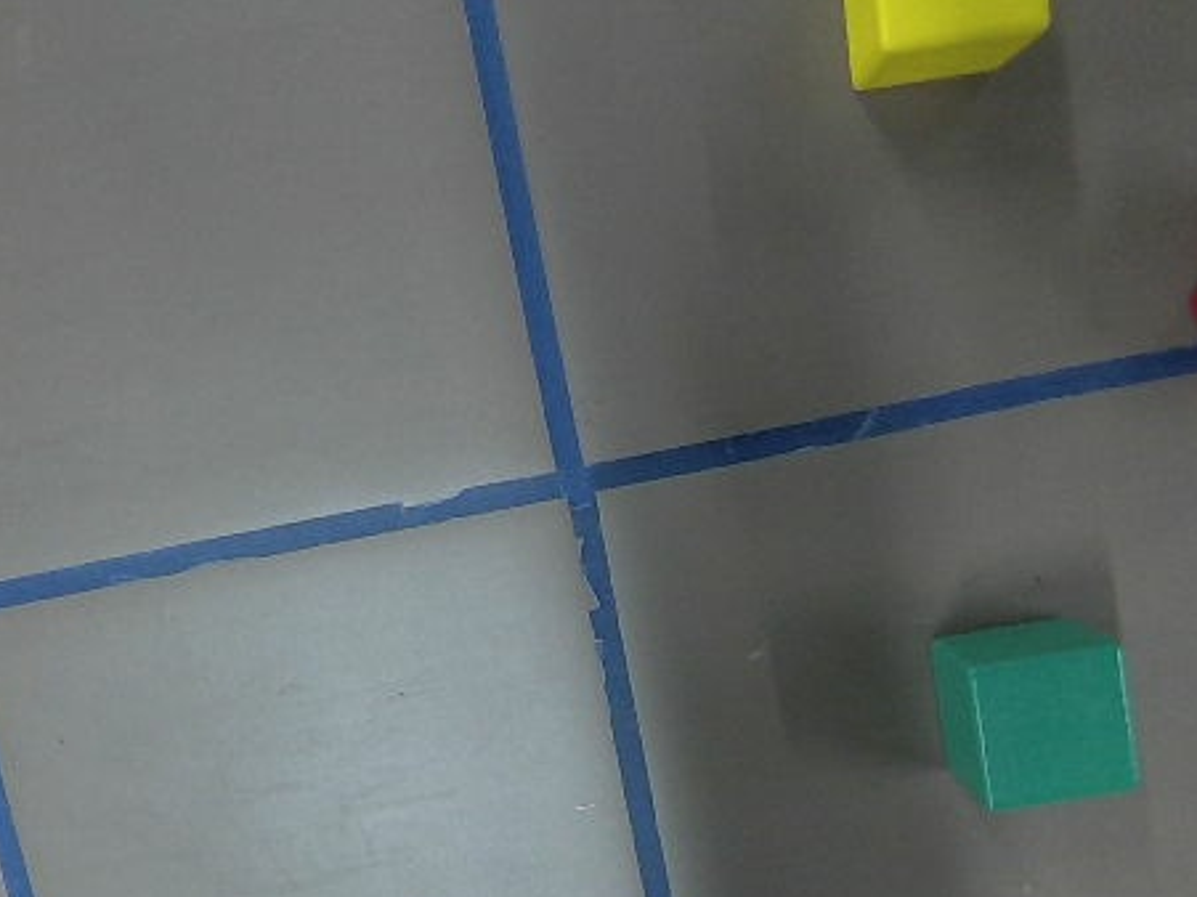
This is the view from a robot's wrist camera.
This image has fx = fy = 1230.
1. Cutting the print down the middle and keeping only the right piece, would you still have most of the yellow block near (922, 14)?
yes
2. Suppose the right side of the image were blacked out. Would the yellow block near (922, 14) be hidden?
yes
